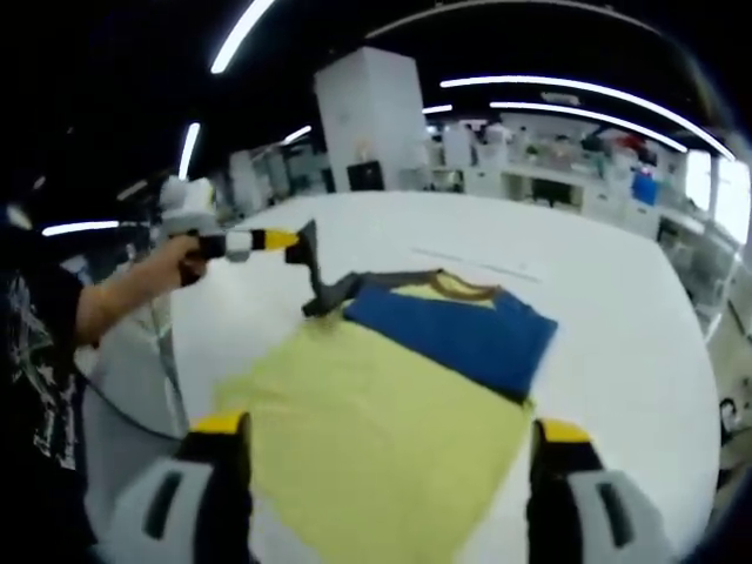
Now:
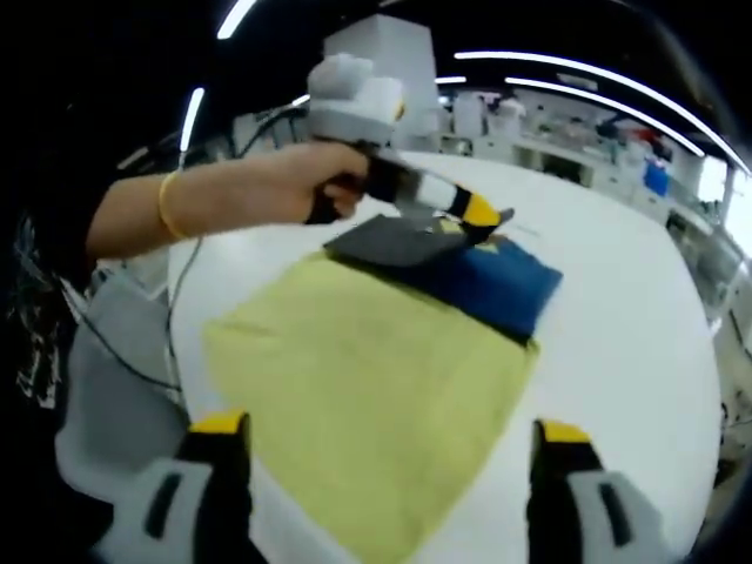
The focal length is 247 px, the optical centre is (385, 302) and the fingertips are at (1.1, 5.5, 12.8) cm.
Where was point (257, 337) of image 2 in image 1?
[266, 401]
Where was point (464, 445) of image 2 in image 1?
[464, 502]
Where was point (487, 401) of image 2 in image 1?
[485, 460]
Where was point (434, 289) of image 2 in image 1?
[432, 351]
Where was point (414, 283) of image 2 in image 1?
[413, 346]
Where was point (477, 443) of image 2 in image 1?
[477, 501]
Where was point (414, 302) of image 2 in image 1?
[413, 365]
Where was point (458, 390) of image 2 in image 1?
[459, 452]
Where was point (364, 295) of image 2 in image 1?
[366, 358]
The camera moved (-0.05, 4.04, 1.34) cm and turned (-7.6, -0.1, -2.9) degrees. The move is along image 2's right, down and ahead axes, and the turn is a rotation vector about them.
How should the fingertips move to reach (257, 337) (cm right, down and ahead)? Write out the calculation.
Same point in image 1: (266, 401)
Lens distortion: too large to triangulate
Depth ≈ 27.4 cm
Right of the camera ≈ -15.8 cm
Down from the camera ≈ 4.4 cm
From the fingertips = (right, down, depth) - fingertips = (-15.8, 4.4, 27.4) - (1.1, 5.5, 12.8) = (-16.9, -1.1, 14.6) cm
Between the fingers? no
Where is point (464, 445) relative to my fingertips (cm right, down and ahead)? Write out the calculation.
Same point in image 1: (464, 502)
Lens distortion: too large to triangulate
Depth ≈ 15.7 cm
Right of the camera ≈ 6.0 cm
Down from the camera ≈ 10.8 cm
From the fingertips = (right, down, depth) - fingertips = (6.0, 10.8, 15.7) - (1.1, 5.5, 12.8) = (4.9, 5.3, 2.9) cm
Between the fingers? no
